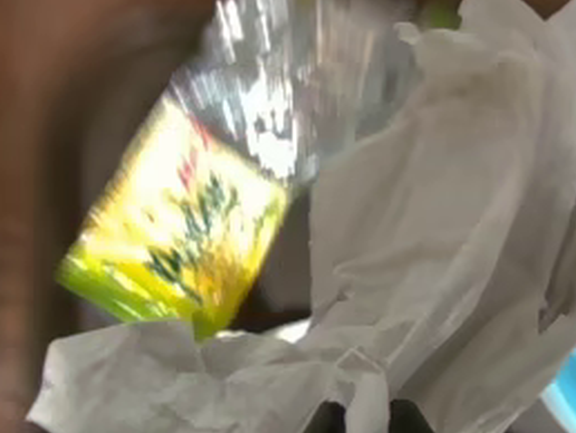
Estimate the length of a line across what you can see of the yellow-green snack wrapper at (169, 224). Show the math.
True size ≈ 5.8 cm
Edges: (108, 187), (255, 276)
Size in pixels = √((255 − 108)² + (276 − 187)²) = 172 px
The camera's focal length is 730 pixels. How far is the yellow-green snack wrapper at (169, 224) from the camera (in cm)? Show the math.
Depth = focal length × true size ÷ size in pixels = 730 × 5.8 ÷ 172 = 24.6 cm
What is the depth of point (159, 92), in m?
0.26
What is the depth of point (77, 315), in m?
0.25
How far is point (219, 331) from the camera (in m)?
0.24
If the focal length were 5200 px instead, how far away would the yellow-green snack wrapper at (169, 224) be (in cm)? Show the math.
Depth = focal length × true size ÷ size in pixels = 5200 × 5.8 ÷ 172 = 175.3 cm
